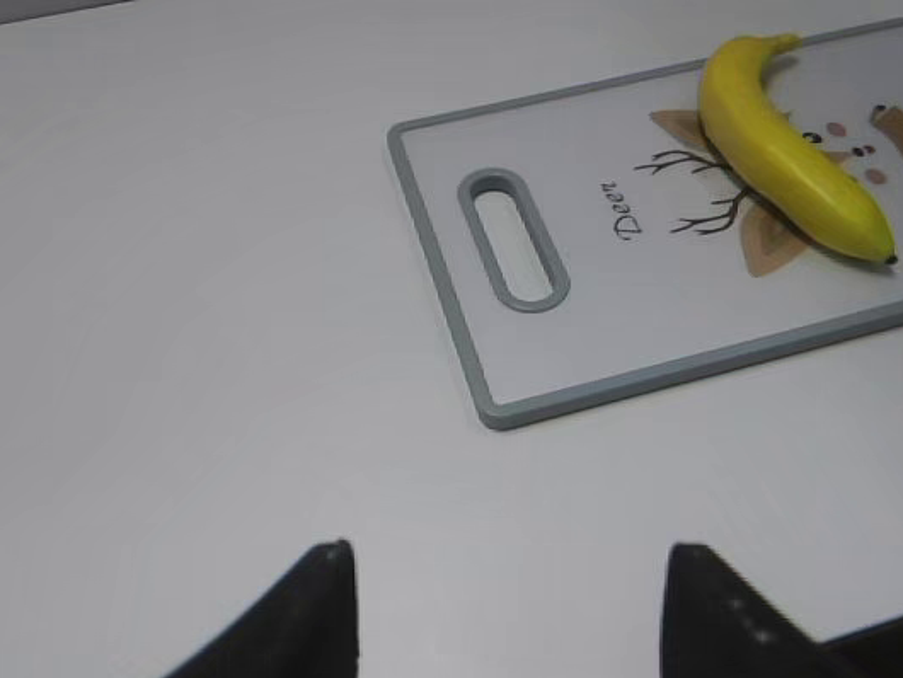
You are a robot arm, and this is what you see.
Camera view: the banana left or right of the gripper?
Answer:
right
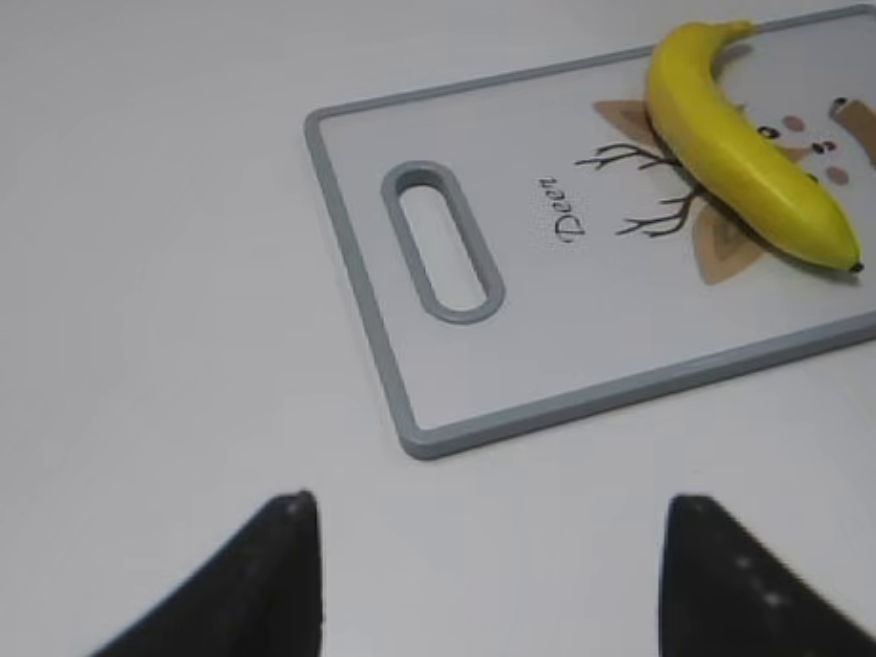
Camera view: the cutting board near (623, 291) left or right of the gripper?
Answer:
right
